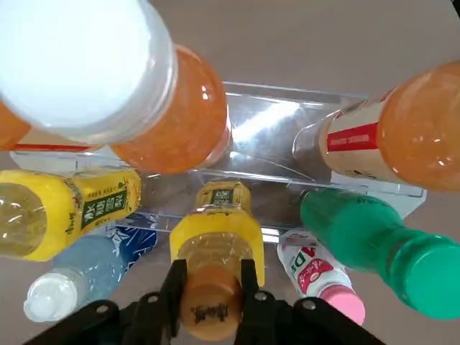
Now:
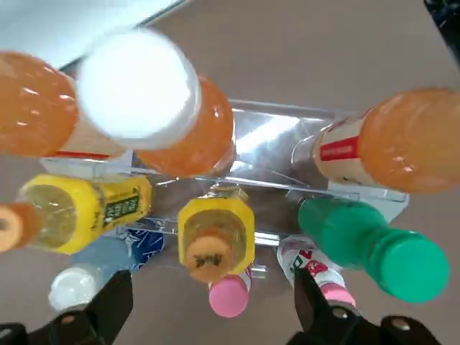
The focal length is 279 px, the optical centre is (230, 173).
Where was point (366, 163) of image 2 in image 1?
[387, 155]
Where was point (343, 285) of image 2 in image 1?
[350, 287]
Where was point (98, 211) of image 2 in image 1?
[74, 212]
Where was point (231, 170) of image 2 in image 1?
[228, 162]
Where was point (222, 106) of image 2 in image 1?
[212, 86]
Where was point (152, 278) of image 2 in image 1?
[145, 275]
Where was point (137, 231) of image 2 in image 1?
[127, 228]
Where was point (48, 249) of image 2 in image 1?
[14, 257]
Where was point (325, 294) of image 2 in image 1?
[331, 300]
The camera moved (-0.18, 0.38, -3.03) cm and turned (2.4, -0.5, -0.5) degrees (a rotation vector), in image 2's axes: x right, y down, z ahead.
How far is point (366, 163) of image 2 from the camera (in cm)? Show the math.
Same point in image 1: (387, 155)
Lens distortion: small
Corrected for the turn = (387, 155) rotated by (-2.4, 0.5, 0.5) degrees = (390, 168)
Shift in x = 390 - 366 = 24 px
Pixels from centre = 390 - 230 = 160 px
Depth = (focal length * move right - pixels from centre * move ahead) / shift = (279 * (-0.18) - 160 * (-3.03)) / 24 = (-50.22 - (-484.8)) / 24 = 434.58 / 24 = 18.1 cm
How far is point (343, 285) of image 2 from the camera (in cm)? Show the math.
Same point in image 1: (350, 287)
Lens distortion: small
Corrected for the turn = (350, 287) rotated by (-2.4, 0.5, 0.5) degrees = (354, 302)
Shift in y = 302 - 285 = 17 px
Pixels from centre = 302 - 173 = 129 px
Depth = (focal length * move down - pixels from centre * move ahead) / shift = (279 * 0.38 - 129 * (-3.03)) / 17 = (106.02 - (-390.87)) / 17 = 496.89 / 17 = 29.2 cm
